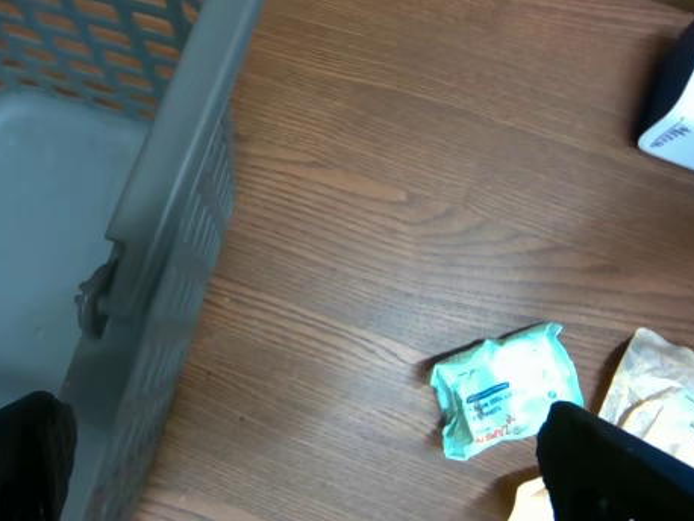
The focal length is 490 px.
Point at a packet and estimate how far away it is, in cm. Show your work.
Position in the image: (500, 382)
Edge pixels: (441, 410), (573, 368)
Span in pixels = sqrt((573 - 441)**2 + (410 - 368)**2) = 139 px
Real span ~ 10.6 cm
Depth = focal length * real span / span in pixels = 490 * 10.6 / 139 = 37.4 cm
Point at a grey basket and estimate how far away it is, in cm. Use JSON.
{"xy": [5, 81], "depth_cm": 38.2}
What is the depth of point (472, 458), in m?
0.380
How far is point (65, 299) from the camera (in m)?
0.379
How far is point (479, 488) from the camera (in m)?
0.377
